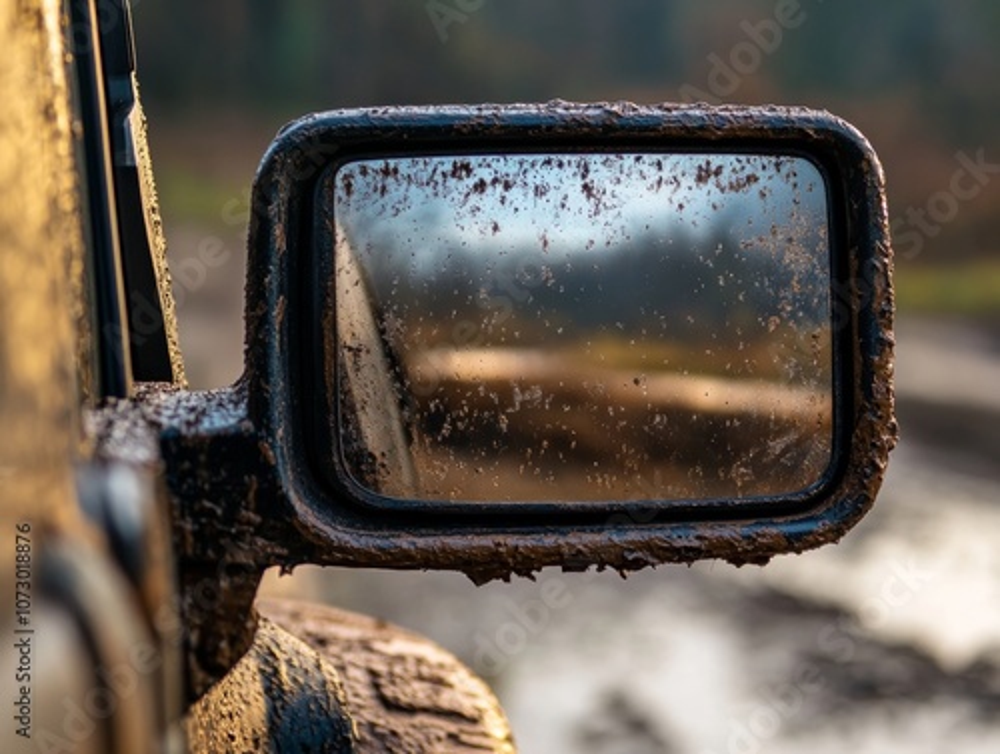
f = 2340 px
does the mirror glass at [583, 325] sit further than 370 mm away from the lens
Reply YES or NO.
YES

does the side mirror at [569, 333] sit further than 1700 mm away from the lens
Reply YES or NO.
NO

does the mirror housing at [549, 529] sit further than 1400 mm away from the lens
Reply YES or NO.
NO

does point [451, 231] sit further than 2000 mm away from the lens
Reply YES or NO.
NO

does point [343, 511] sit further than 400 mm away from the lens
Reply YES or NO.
YES

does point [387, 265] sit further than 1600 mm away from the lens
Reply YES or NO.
NO

